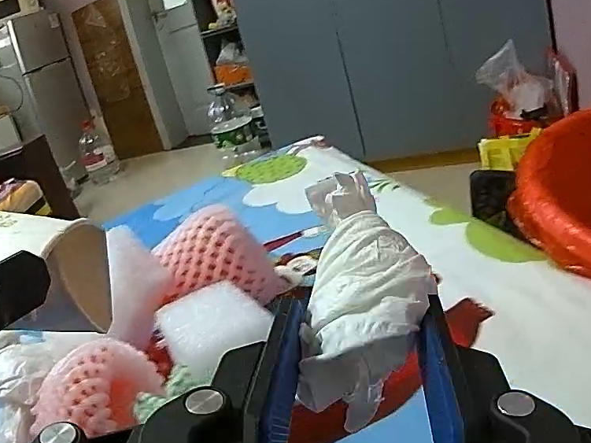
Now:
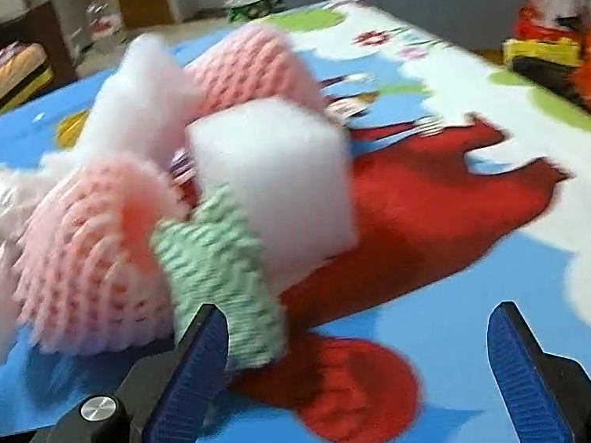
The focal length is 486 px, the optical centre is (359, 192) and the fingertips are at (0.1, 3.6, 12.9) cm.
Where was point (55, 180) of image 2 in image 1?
[56, 358]
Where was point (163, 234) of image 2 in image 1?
[142, 404]
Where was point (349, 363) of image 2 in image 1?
out of view
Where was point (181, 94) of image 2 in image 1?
[151, 280]
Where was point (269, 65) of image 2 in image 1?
[219, 249]
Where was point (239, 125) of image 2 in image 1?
[195, 314]
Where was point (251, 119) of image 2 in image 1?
[204, 307]
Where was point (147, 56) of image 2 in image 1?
[123, 249]
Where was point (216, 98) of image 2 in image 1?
[179, 281]
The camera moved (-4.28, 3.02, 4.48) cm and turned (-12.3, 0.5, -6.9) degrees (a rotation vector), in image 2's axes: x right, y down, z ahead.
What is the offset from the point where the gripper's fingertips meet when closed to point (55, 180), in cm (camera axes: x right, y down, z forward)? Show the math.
Match in image 1: (56, 358)
Lens distortion: too large to triangulate
Depth ≈ 21.7 cm
Right of the camera ≈ -15.8 cm
Down from the camera ≈ -0.6 cm
From the fingertips = (right, down, depth) - fingertips = (-15.8, -0.6, 21.7) - (0.1, 3.6, 12.9) = (-15.9, -4.2, 8.8) cm
Would closing now pinch that exact spot? no
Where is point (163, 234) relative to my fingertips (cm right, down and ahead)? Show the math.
Match in image 1: (142, 404)
Lens distortion: too large to triangulate
Depth ≈ 18.1 cm
Right of the camera ≈ -7.8 cm
Down from the camera ≈ 1.7 cm
From the fingertips = (right, down, depth) - fingertips = (-7.8, 1.7, 18.1) - (0.1, 3.6, 12.9) = (-7.9, -1.9, 5.2) cm
Would closing now pinch that exact spot? no
